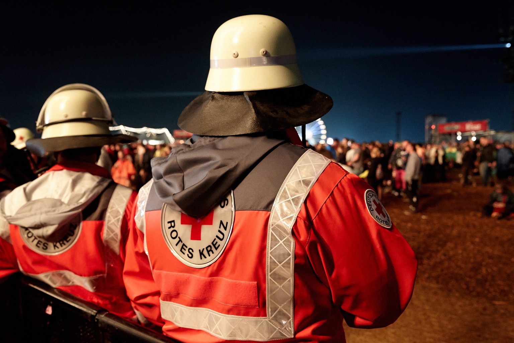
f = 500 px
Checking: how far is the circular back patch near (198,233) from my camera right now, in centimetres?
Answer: 120.9 cm, roughly.
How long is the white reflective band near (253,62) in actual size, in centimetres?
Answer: 22.1 cm.
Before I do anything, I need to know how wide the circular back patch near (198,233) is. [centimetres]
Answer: Something like 18.0 cm.
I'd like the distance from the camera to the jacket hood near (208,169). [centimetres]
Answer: 117.1 cm, roughly.
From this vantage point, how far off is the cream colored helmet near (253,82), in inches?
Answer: Close to 50.8 in.
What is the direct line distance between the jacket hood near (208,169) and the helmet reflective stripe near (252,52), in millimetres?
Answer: Around 348 mm.
